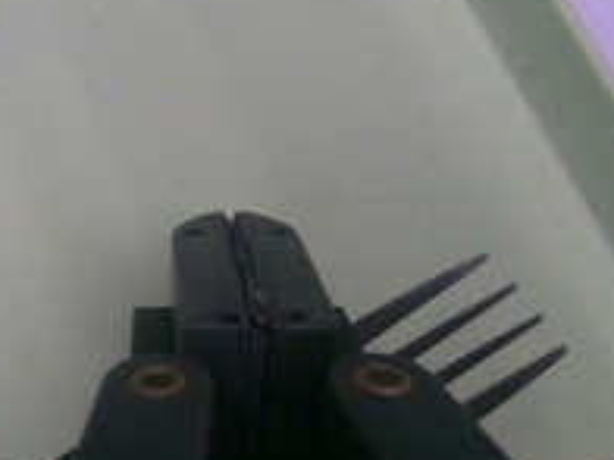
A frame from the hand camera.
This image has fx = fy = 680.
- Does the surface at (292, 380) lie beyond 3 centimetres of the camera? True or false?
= True
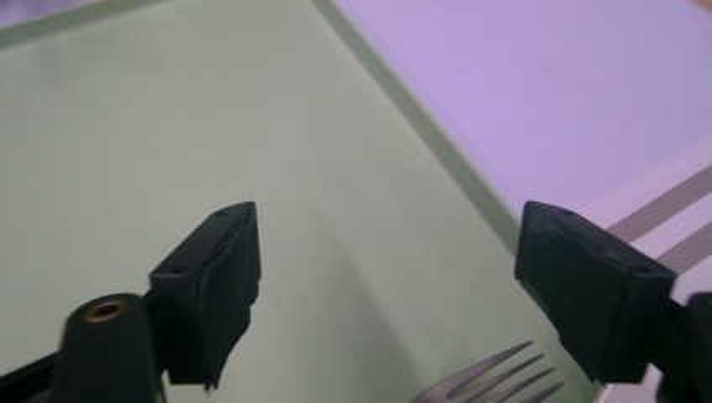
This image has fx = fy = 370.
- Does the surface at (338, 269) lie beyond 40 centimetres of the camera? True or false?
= False
